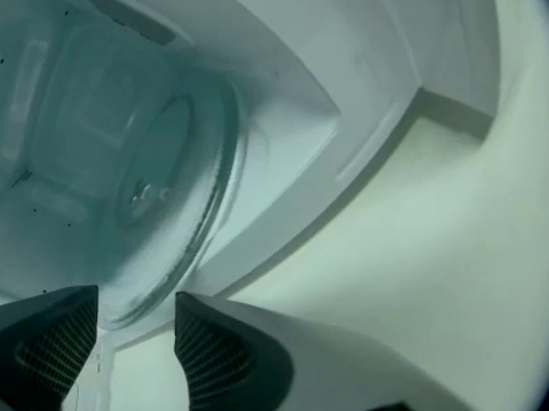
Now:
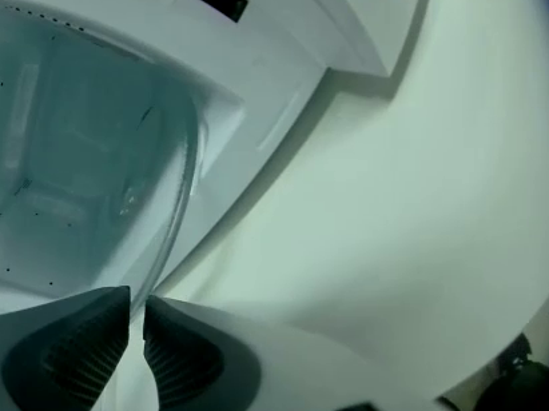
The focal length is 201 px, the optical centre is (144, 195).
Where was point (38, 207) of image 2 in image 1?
[36, 202]
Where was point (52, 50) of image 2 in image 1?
[64, 28]
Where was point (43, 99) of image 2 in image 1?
[50, 83]
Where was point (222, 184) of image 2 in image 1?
[282, 219]
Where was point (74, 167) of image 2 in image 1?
[79, 161]
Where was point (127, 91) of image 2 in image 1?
[145, 81]
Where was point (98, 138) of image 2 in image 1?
[108, 131]
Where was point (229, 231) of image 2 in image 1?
[266, 267]
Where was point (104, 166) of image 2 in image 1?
[113, 162]
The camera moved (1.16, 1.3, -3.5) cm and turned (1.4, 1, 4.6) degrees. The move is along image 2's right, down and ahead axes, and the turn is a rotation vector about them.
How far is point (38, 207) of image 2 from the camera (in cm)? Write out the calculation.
In image 1: (36, 202)
Lens distortion: too large to triangulate
Estimated depth ≈ 36.3 cm
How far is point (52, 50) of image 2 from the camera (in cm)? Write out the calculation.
In image 1: (64, 28)
Lens distortion: too large to triangulate
Estimated depth ≈ 24.4 cm
